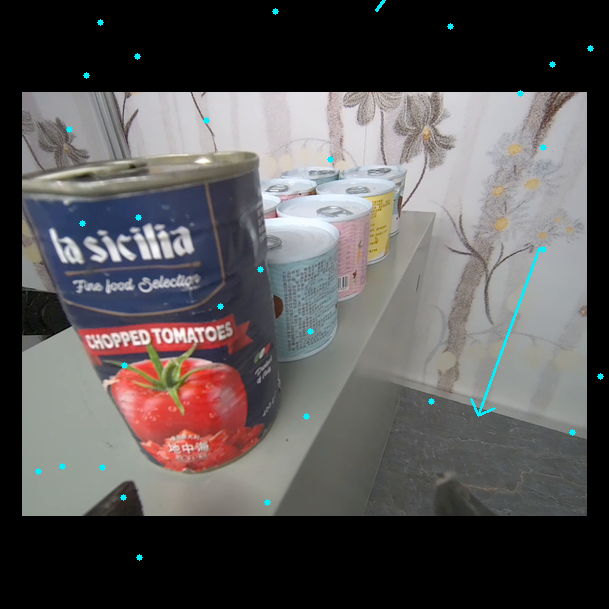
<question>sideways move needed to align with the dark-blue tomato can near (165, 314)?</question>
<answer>left 0.036 metres</answer>
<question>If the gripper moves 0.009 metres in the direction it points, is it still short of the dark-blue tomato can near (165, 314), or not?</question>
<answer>yes</answer>
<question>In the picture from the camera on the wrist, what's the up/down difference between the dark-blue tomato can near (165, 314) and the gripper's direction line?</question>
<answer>up 0.051 metres</answer>
